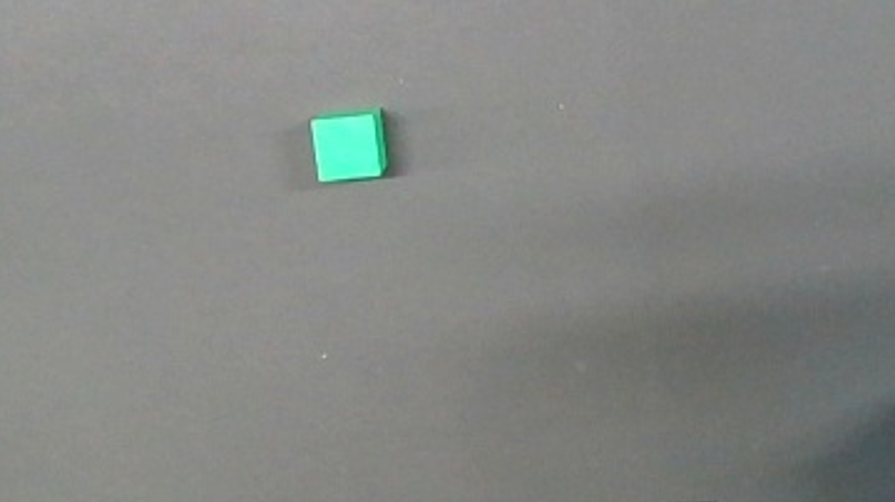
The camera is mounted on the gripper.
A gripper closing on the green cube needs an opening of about 4.1 cm.
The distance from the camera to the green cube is 55.4 cm.
